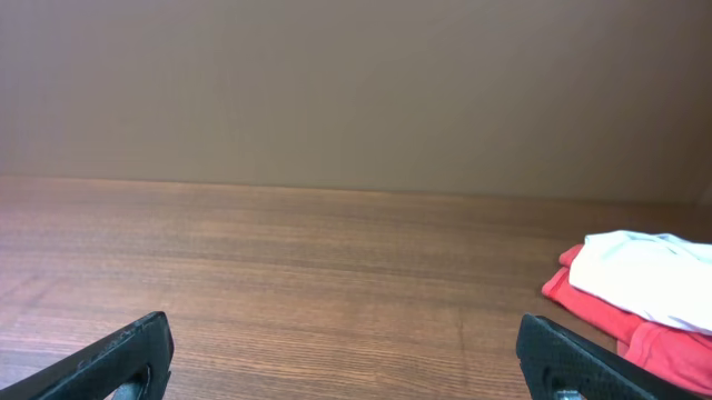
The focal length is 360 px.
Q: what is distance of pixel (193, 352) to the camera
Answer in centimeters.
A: 31.8 centimeters
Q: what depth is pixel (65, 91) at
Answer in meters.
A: 0.607 meters
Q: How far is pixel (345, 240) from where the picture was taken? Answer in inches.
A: 19.2 inches
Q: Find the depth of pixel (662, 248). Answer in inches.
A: 16.3 inches
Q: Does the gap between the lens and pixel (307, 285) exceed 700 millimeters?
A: No
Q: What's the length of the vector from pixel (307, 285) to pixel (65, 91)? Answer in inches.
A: 22.0 inches
